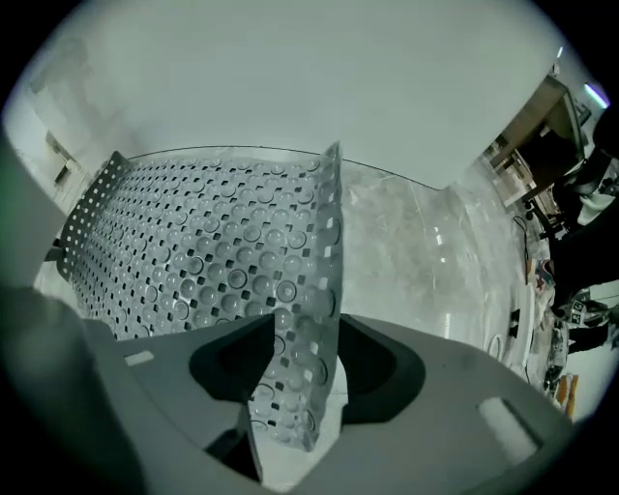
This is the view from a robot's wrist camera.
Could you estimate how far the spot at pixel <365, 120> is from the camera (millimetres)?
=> 157 mm
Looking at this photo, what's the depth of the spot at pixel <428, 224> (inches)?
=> 7.7 in
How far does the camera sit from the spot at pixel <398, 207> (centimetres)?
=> 19.7 cm
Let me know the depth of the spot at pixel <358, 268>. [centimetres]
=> 16.0 cm
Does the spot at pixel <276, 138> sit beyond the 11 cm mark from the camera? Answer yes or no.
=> yes
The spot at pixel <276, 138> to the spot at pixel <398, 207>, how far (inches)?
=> 8.6 in
